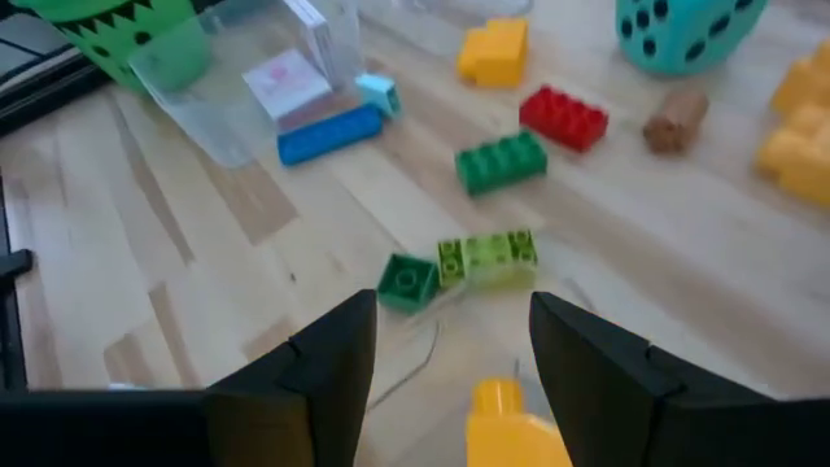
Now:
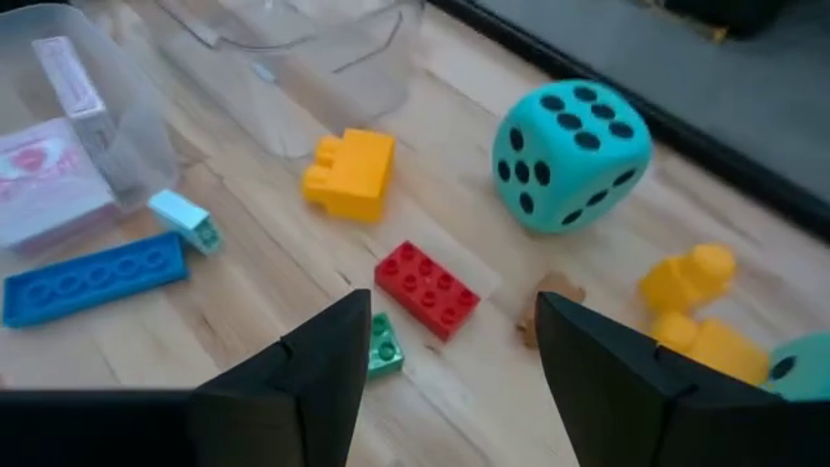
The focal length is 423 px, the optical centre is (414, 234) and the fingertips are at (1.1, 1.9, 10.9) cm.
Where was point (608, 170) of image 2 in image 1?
out of view
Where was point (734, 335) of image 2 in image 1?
out of view
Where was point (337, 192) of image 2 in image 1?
[484, 59]
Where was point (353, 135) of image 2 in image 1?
[493, 22]
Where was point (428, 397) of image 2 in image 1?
[567, 185]
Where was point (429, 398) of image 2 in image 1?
[568, 185]
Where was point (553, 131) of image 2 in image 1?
out of view
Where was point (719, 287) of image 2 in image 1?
out of view
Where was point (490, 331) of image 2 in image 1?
[621, 148]
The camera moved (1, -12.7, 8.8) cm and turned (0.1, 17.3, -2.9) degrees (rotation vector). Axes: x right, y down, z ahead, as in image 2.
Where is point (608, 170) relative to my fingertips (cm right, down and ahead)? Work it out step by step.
Same point in image 1: out of view, so can't triangulate
Depth ≈ 26.7 cm
Right of the camera ≈ 12.4 cm
Down from the camera ≈ -4.1 cm
Offset = (right, down, depth) - fingertips = (12.4, -4.1, 26.7) - (1.1, 1.9, 10.9) = (11.3, -6.0, 15.8) cm
Would the fingertips close on that exact spot? no
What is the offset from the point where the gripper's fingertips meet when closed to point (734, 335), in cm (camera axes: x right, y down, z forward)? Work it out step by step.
Same point in image 1: out of view, so can't triangulate
Depth ≈ 25.4 cm
Right of the camera ≈ 19.5 cm
Down from the camera ≈ 6.1 cm
Offset = (right, down, depth) - fingertips = (19.5, 6.1, 25.4) - (1.1, 1.9, 10.9) = (18.4, 4.2, 14.5) cm
Would the fingertips close on that exact spot? no
